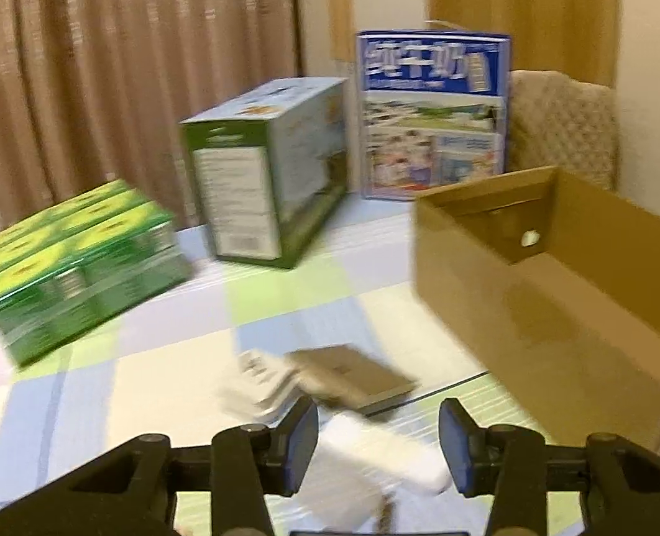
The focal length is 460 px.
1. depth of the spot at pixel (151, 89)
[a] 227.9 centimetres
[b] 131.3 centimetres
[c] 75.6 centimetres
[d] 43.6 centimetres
[b]
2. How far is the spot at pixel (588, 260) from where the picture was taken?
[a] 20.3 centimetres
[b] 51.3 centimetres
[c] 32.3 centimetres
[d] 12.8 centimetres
[b]
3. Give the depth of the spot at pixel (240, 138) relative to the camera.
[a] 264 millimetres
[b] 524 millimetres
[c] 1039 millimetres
[b]
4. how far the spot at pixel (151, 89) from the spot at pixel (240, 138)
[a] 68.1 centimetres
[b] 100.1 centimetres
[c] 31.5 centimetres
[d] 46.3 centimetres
[b]
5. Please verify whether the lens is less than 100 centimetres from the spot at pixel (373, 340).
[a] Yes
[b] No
[a]
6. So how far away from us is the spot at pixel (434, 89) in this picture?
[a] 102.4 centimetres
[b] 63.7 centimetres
[b]
